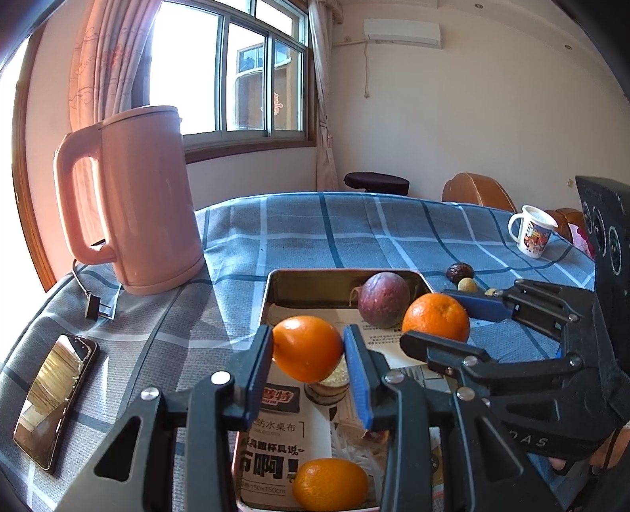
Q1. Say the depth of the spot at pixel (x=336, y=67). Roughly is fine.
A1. 205 cm.

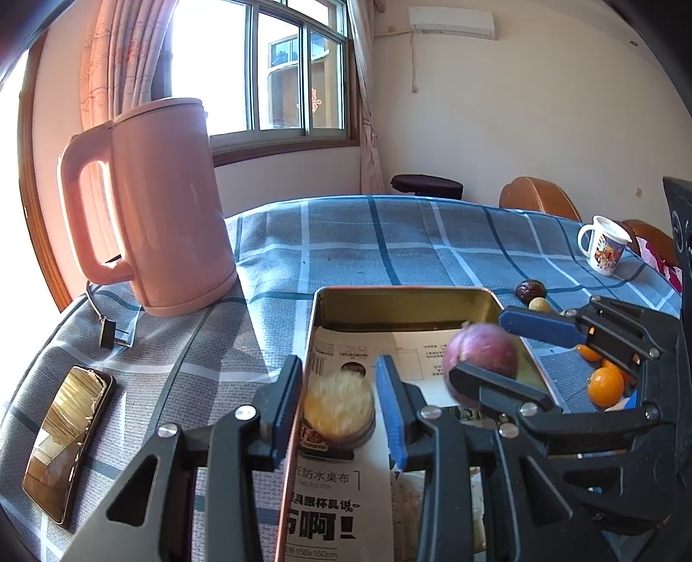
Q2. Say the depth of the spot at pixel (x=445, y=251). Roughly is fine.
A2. 34 cm.

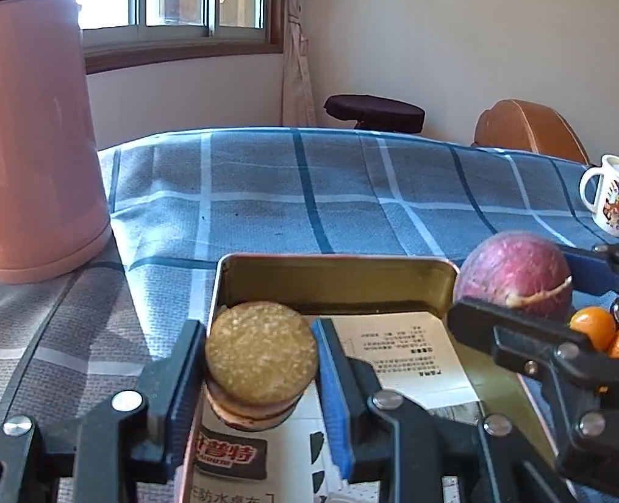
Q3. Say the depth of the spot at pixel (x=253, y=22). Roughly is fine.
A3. 196 cm.

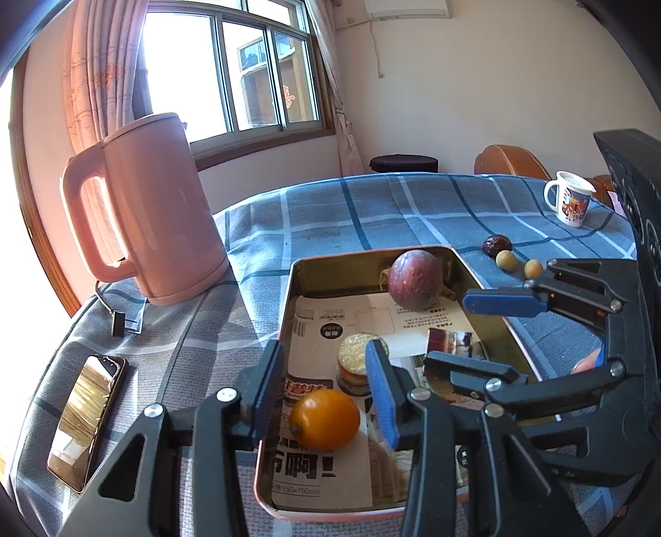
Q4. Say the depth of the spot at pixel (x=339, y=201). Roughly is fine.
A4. 39 cm.

